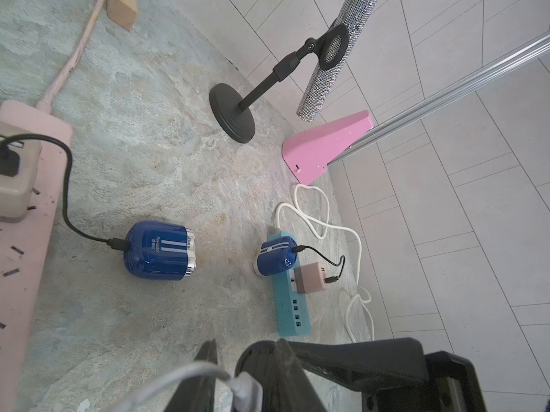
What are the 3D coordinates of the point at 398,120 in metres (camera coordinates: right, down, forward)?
(0.428, -0.281, 0.890)

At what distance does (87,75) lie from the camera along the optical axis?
0.244m

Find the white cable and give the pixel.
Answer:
(176, 378)

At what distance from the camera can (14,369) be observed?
119mm

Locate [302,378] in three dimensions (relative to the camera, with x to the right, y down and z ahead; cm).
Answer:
(0.8, 5.0, 7.0)

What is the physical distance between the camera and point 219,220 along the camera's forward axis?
340 millimetres

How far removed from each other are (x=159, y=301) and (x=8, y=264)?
12.3cm

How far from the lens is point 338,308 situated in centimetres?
58.2

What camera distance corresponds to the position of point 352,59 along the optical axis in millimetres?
663

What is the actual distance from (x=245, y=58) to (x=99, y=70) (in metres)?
0.394

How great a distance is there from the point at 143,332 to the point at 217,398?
112 mm

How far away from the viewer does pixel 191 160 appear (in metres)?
0.336

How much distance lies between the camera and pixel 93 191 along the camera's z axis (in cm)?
20.8

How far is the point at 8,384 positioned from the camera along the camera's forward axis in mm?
115

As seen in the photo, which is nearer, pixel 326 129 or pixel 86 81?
pixel 86 81

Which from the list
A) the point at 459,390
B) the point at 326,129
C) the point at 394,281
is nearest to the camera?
the point at 459,390

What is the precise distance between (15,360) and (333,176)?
39.10 inches

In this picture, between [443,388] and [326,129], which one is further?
[326,129]
